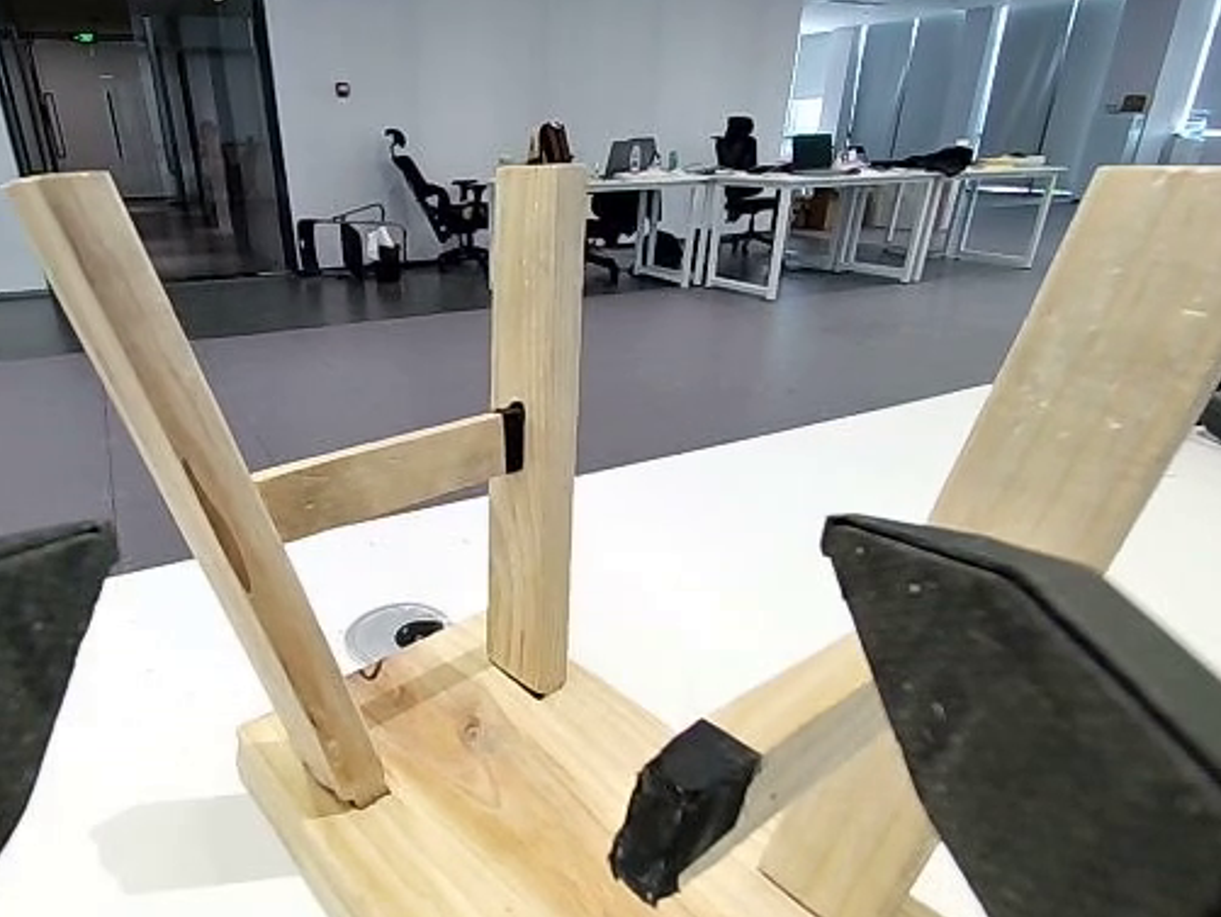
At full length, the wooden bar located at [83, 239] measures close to 0.207m.
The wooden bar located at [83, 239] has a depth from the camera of 0.181m.
